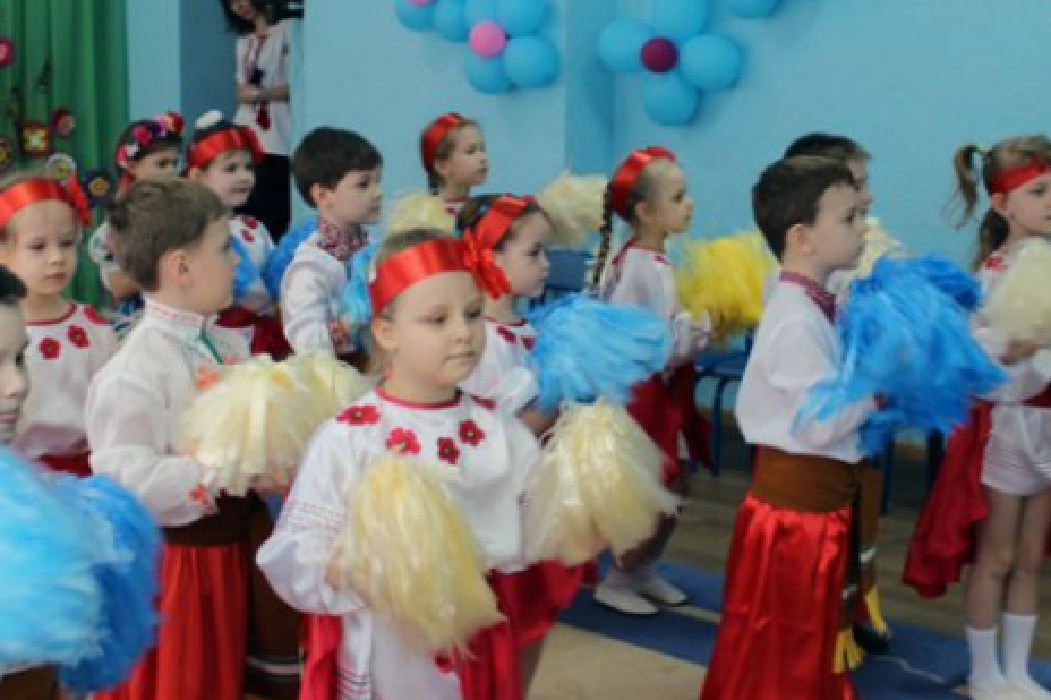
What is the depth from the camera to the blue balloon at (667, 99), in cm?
747.3
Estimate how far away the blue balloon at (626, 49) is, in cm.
751.6
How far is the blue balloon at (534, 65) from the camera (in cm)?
766.4
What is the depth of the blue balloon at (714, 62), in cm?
727.3
